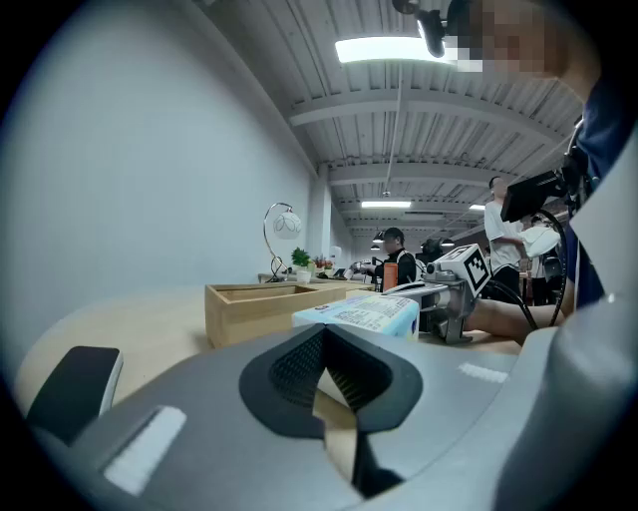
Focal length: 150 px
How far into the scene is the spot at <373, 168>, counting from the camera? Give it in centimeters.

265.1 centimeters

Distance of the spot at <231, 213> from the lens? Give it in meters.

1.204 meters

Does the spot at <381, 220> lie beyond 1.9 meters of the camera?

yes

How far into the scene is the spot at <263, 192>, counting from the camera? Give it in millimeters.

1573 millimeters

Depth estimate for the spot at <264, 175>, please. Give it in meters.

1.546 meters

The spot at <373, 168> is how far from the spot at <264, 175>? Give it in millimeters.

2158 millimeters

